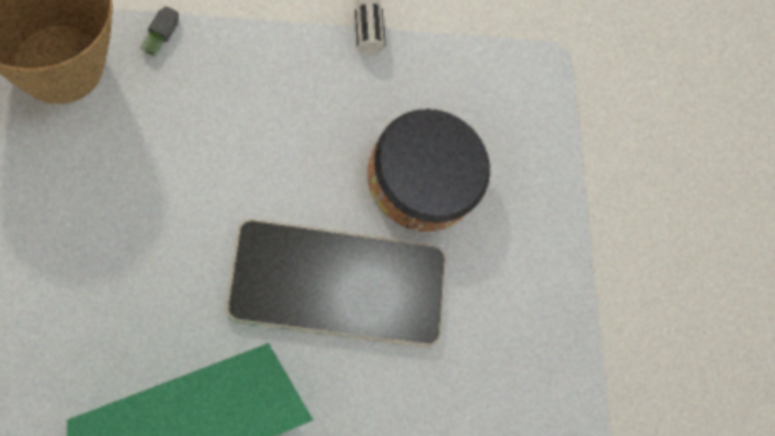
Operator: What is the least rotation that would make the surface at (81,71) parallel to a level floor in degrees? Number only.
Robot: 80
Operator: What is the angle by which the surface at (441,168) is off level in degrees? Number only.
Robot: 0
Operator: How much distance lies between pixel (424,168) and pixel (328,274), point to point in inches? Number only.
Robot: 4
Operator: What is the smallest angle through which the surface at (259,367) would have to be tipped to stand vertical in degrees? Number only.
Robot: 31
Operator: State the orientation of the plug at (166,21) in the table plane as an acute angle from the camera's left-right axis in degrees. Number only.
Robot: 67
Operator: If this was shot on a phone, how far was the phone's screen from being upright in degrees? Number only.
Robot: 71
